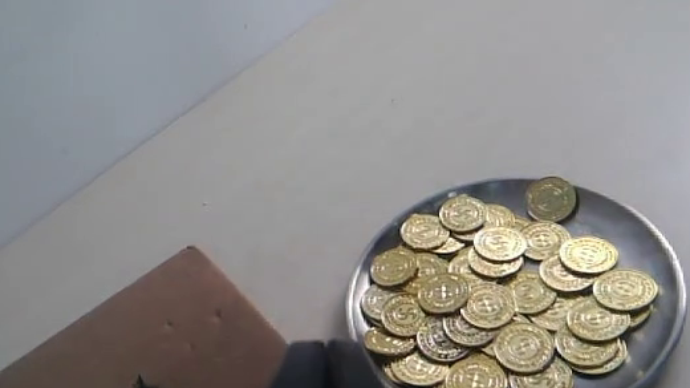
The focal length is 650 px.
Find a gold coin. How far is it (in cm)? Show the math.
Pixel: (550, 197)
Opposite edges: (551, 177), (551, 221)
Span in the image = 221 - 177 = 44 px
Actual span ≈ 3.3 cm
Distance = focal length · actual span / span in the image = 650 · 3.3 / 44 = 48.8 cm
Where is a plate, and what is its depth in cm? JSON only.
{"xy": [600, 217], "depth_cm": 44.5}
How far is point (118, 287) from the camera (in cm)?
54.7
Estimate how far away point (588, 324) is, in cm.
38.4
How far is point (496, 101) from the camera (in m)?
0.582
